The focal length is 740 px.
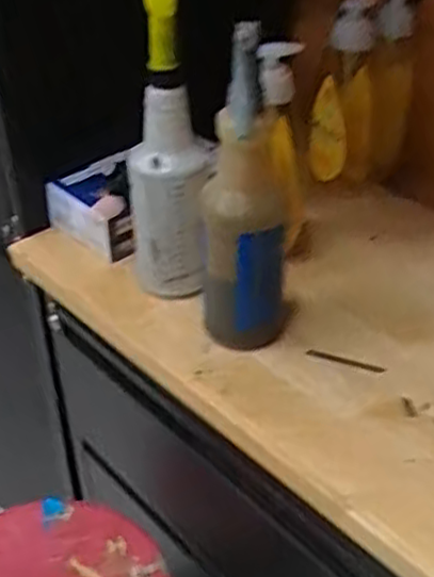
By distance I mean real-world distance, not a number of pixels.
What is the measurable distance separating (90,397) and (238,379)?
1.278 feet

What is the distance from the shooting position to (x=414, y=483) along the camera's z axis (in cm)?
63.2

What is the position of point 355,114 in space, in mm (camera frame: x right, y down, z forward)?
(180, -224, 1008)

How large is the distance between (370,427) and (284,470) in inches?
3.61

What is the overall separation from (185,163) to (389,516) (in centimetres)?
39.3

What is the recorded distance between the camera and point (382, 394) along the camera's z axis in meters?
0.723

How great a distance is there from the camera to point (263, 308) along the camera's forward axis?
771 millimetres

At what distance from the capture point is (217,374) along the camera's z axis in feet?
2.483

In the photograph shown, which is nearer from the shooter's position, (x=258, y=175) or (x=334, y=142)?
(x=258, y=175)

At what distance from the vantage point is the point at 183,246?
0.798m

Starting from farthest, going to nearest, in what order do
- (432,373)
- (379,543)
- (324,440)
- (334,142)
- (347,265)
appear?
(334,142) > (347,265) > (432,373) > (324,440) > (379,543)

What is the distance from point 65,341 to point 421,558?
23.22 inches

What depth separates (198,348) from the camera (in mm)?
785

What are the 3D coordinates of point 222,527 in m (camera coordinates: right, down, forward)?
(0.008, 0.356, 1.078)

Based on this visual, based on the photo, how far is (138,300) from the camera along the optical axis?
860 mm

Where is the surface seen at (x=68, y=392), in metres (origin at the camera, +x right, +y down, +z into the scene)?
(-0.218, 0.152, 1.079)

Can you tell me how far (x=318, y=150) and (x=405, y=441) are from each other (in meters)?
0.467

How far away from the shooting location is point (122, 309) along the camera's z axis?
0.868 metres

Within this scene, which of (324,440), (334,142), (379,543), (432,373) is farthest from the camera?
(334,142)

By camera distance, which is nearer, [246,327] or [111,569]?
[246,327]

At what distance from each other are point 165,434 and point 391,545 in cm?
51.8

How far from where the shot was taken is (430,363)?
755mm

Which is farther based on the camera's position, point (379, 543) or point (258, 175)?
point (258, 175)
